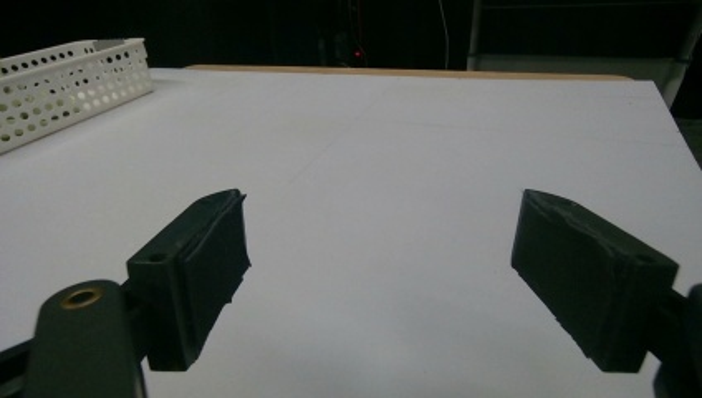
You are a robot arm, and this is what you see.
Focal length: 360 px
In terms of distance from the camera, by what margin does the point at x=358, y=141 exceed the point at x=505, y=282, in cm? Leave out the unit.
15
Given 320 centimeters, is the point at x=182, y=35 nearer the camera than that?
yes
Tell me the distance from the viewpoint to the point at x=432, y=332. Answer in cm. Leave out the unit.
17
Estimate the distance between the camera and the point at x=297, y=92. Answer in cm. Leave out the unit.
48
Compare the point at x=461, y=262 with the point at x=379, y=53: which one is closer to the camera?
point at x=461, y=262
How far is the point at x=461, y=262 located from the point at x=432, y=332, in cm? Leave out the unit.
5
